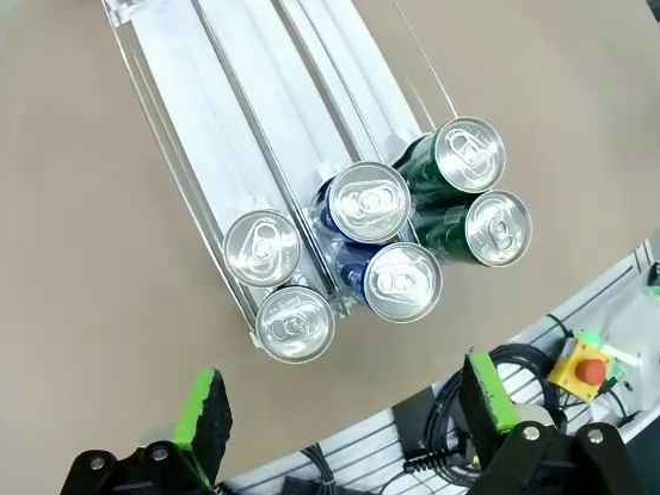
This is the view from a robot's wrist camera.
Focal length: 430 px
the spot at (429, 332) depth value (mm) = 419
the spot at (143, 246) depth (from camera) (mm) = 384
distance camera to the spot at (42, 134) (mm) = 367
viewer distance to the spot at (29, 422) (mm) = 372
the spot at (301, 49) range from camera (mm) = 391
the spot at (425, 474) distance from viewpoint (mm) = 574
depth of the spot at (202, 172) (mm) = 381
